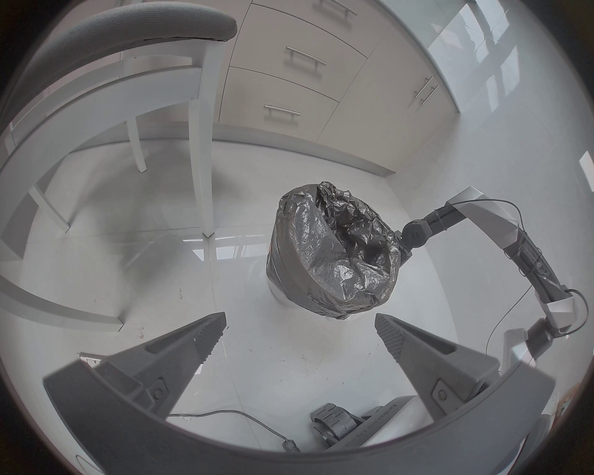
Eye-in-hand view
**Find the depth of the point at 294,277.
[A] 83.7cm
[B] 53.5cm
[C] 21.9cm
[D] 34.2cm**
C

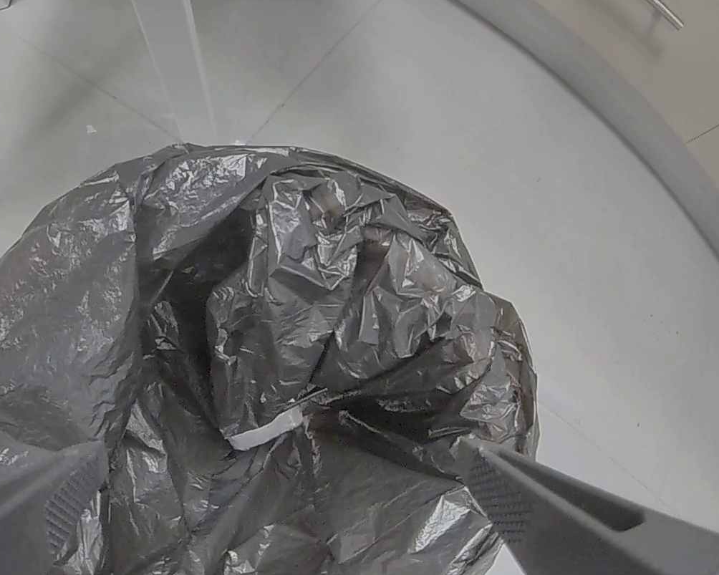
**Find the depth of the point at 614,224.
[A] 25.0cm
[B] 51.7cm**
B

